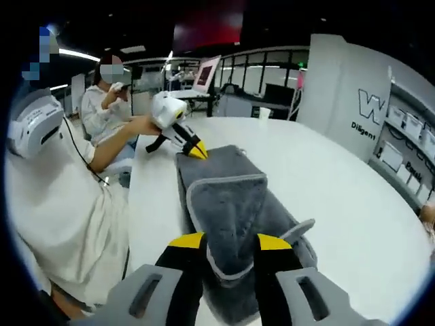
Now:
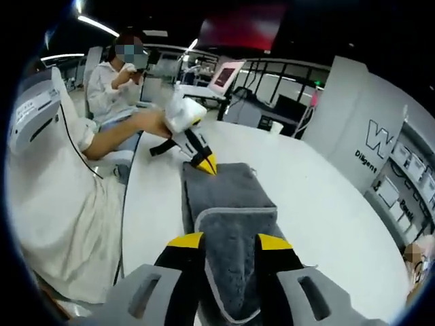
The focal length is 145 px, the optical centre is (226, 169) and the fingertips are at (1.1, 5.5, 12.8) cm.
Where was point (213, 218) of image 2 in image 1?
[202, 188]
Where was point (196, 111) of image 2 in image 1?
[178, 106]
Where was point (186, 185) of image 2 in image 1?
[180, 170]
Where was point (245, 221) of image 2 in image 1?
[234, 188]
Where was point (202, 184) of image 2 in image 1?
[194, 166]
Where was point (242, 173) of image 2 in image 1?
[231, 153]
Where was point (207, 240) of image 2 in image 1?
[197, 206]
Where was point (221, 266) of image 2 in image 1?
[211, 226]
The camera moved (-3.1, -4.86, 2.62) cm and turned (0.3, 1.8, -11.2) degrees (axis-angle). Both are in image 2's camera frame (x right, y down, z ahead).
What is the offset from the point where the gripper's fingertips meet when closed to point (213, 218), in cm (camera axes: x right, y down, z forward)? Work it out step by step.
Same point in image 1: (202, 188)
Lens distortion: too large to triangulate
Depth by eye ≈ 20.1 cm
Right of the camera ≈ -1.9 cm
Down from the camera ≈ 7.1 cm
From the fingertips = (right, down, depth) - fingertips = (-1.9, 7.1, 20.1) - (1.1, 5.5, 12.8) = (-3.0, 1.6, 7.3) cm
Is that point where the fingertips would close? no
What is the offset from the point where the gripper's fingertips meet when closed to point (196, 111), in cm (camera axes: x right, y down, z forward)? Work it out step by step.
Same point in image 1: (178, 106)
Lens distortion: too large to triangulate
Depth by eye ≈ 25.4 cm
Right of the camera ≈ -5.7 cm
Down from the camera ≈ -11.0 cm
From the fingertips = (right, down, depth) - fingertips = (-5.7, -11.0, 25.4) - (1.1, 5.5, 12.8) = (-6.8, -16.5, 12.6) cm
Is that point where the fingertips would close? no
